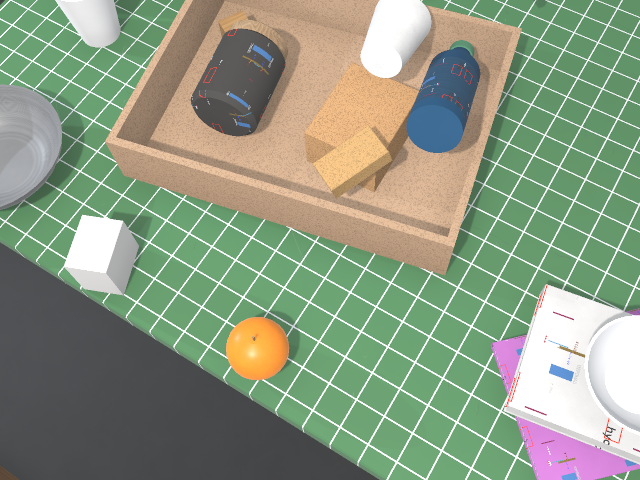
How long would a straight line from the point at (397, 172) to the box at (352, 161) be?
Around 4.0 inches.
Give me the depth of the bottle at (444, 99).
Around 29.2 inches.
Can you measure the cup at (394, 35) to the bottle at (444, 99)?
Around 4.5 inches.
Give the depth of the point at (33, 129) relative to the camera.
Around 35.0 inches.
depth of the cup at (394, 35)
Around 31.7 inches.
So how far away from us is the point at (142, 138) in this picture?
Around 34.1 inches.
